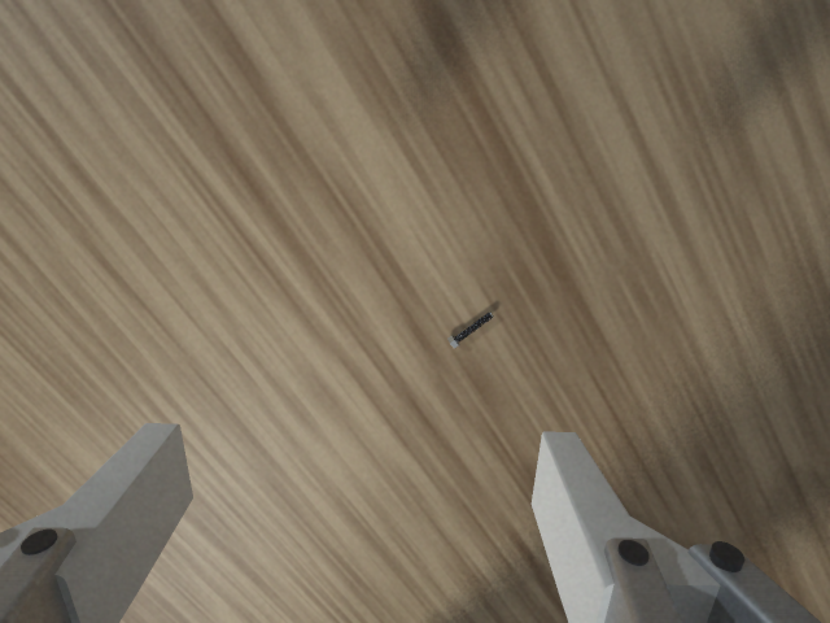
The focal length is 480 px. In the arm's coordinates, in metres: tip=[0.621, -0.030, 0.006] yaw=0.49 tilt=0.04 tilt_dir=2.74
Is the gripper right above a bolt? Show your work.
Bolt: at (470, 330)
Going straight down, the gripper lands at: (387, 339)
Error right in the picture ~ 0.031 m
Error up in the picture ~ 0.007 m
Picture right, in the arm's axes = (cos(yaw), sin(yaw)) = (cos(0.49), sin(0.49)) = (0.882, 0.471)
Picture up, in the arm's axes = (-sin(yaw), cos(yaw)) = (-0.471, 0.882)
Move = error right * picture right + error up * picture up = 0.031 * (0.882, 0.471) + 0.007 * (-0.471, 0.882) = (0.024, 0.021) m
Target = tip + move = (0.621, -0.030) + (0.024, 0.021) = (0.645, -0.009) m
Length of the move = sqrt(0.024**2 + 0.021**2) = 0.032 m
Lined up (within 0.02 m)? 0.032 >= 0.02, so no
